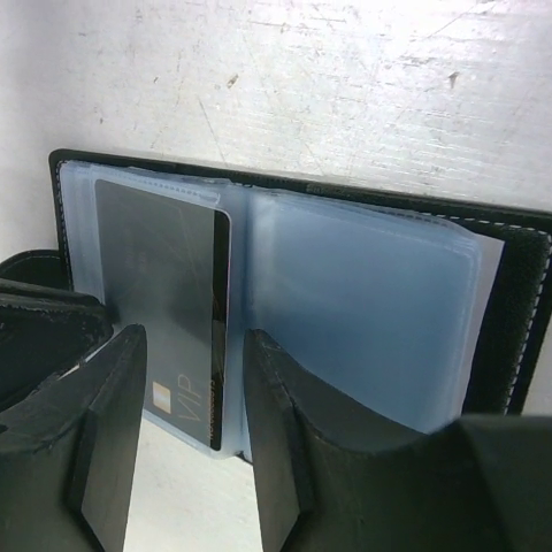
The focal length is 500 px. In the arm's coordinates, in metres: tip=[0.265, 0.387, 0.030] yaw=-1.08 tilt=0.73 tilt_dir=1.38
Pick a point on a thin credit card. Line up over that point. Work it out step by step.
Thin credit card: at (165, 236)
Spot straight below the gripper: (207, 325)
Offset right in the image ≈ -0.017 m
Offset up in the image ≈ 0.025 m
Image right, in the arm's axes = (cos(yaw), sin(yaw)) = (cos(-1.08), sin(-1.08)) = (0.471, -0.882)
Image up, in the arm's axes = (-sin(yaw), cos(yaw)) = (0.882, 0.471)
Move = offset right × image right + offset up × image up = -0.017 × (0.471, -0.882) + 0.025 × (0.882, 0.471) = (0.014, 0.027) m
New position = tip + move = (0.265, 0.387) + (0.014, 0.027) = (0.279, 0.414) m
Length of the move = √(0.014² + 0.027²) = 0.030 m
Lined up to begin with (within 0.02 m)? 0.030 ≥ 0.02, so no
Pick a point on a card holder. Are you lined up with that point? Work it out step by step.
Card holder: at (534, 232)
Spot straight below the gripper: (207, 325)
Offset right in the image ≈ 0.076 m
Offset up in the image ≈ 0.044 m
Image right, in the arm's axes = (cos(yaw), sin(yaw)) = (cos(-1.08), sin(-1.08)) = (0.471, -0.882)
Image up, in the arm's axes = (-sin(yaw), cos(yaw)) = (0.882, 0.471)
Move = offset right × image right + offset up × image up = 0.076 × (0.471, -0.882) + 0.044 × (0.882, 0.471) = (0.075, -0.046) m
New position = tip + move = (0.265, 0.387) + (0.075, -0.046) = (0.340, 0.341) m
Length of the move = √(0.075² + (-0.046)²) = 0.088 m
Lined up (within 0.02 m)? 0.088 ≥ 0.02, so no
